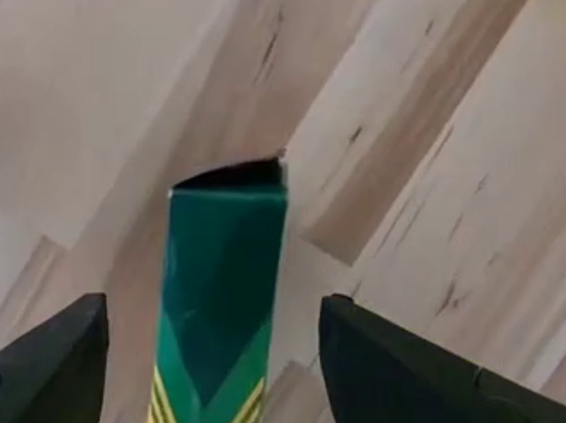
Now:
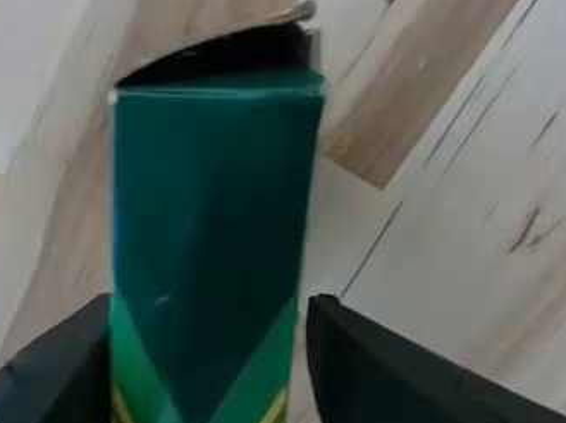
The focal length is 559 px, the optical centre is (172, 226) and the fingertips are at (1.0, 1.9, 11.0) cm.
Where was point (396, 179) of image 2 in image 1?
[360, 260]
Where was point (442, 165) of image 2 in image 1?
[390, 250]
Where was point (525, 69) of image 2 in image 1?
[440, 186]
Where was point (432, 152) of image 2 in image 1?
[383, 240]
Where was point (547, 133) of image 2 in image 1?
[458, 229]
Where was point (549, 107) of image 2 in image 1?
[457, 211]
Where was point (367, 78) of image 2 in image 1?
[337, 190]
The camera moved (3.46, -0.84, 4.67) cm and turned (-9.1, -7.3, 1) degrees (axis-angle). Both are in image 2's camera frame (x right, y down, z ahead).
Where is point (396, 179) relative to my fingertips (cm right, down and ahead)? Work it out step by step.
Same point in image 1: (360, 260)
Lens distortion: small
With the camera's turn undone = (360, 260) rotated by (9.1, 7.3, -1) degrees = (444, 166)
Shift in x = 444 - 396 = 48 px
Pixels from centre = 444 - 172 = 272 px
Depth = (focal length · move right - pixels from centre · move ahead) / shift = (559 · 3.46 - 272 · 4.67) / 48 = (1934.14 - 1270.24) / 48 = 663.9 / 48 = 13.8 cm
Right of the camera = (x - centre x) · depth / focal length = (396 - 172) · 13.8 / 559 = 5.5 cm
Down from the camera = (y - centre y) · depth / focal length = (179 - 226) · 13.8 / 559 = -1.2 cm
Offset = (right, down, depth) - fingertips = (5.5, -1.2, 13.8) - (1.0, 1.9, 11.0) = (4.5, -3.1, 2.8) cm
Between the fingers? no
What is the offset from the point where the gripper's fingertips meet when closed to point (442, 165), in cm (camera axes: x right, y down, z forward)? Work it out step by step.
Same point in image 1: (390, 250)
Lens distortion: small
With the camera's turn undone = (390, 250) rotated by (9.1, 7.3, -1) degrees = (478, 155)
Shift in x = 478 - 442 = 36 px
Pixels from centre = 478 - 172 = 306 px
Depth = (focal length · move right - pixels from centre · move ahead) / shift = (559 · 3.46 - 306 · 4.67) / 36 = (1934.14 - 1429.02) / 36 = 505.12 / 36 = 14.0 cm
Right of the camera = (x - centre x) · depth / focal length = (442 - 172) · 14.0 / 559 = 6.8 cm
Down from the camera = (y - centre y) · depth / focal length = (165 - 226) · 14.0 / 559 = -1.5 cm
Offset = (right, down, depth) - fingertips = (6.8, -1.5, 14.0) - (1.0, 1.9, 11.0) = (5.8, -3.4, 3.0) cm
Between the fingers? no
